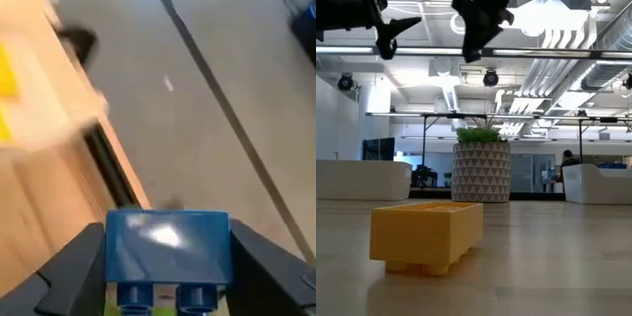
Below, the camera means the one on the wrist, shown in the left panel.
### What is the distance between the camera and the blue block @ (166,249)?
Close to 9.3 centimeters.

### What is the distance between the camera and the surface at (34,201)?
Close to 40.7 centimeters.

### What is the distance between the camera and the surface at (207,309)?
Close to 9.3 centimeters.

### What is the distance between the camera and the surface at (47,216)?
Close to 40.9 centimeters.

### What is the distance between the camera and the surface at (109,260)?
Close to 9.1 centimeters.

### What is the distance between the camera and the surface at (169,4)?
Close to 219.0 centimeters.

